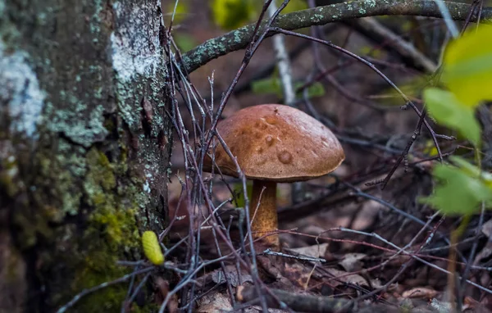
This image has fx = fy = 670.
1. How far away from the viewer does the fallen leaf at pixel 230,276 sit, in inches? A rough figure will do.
~20 in.
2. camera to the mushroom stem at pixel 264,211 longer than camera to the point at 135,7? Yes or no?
Yes.
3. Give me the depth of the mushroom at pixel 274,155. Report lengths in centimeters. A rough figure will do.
~52 cm.
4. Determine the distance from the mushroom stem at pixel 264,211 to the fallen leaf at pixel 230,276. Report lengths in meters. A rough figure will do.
~0.08 m.
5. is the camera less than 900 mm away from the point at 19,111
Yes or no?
Yes.
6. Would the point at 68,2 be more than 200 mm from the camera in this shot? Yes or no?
Yes.
